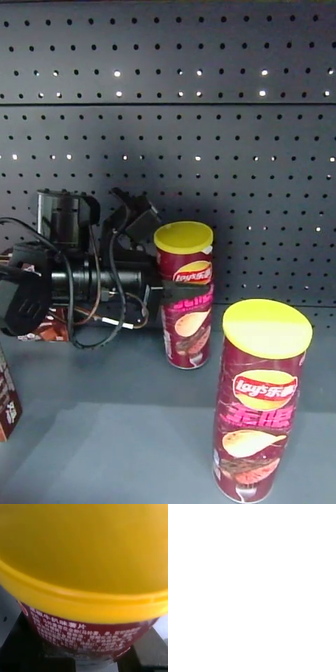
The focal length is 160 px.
Input: Work out how far the surface at (165, 620) is from the camera's viewpoint. Answer in cm. No need to be exact. Spell it out.
Output: twenty-six centimetres
Input: Work out how far the surface at (11, 614) is from the camera's viewpoint. Answer in cm. No need to be exact. Spell it out.
Output: sixteen centimetres
Input: Work out how far the surface at (166, 632) is from the camera's viewpoint. Answer in cm. No need to be exact. Spell it out.
Output: twenty-five centimetres
Input: Work out how far the surface at (164, 630) is from the camera's viewpoint. Answer in cm. No need to be exact. Spell it out.
Output: twenty-five centimetres
Input: Work out how far the surface at (162, 628) is from the camera's viewpoint. Answer in cm. No need to be exact. Spell it out.
Output: twenty-five centimetres
Input: distance from the surface at (11, 614) to the surface at (162, 628) (cm)? No need to be exact. Spell it out.
Output: twenty-two centimetres
Input: Let me check the distance from the surface at (165, 620) to the surface at (164, 630). Answer in cm. No need to be exact. Spell it out.
Output: two centimetres
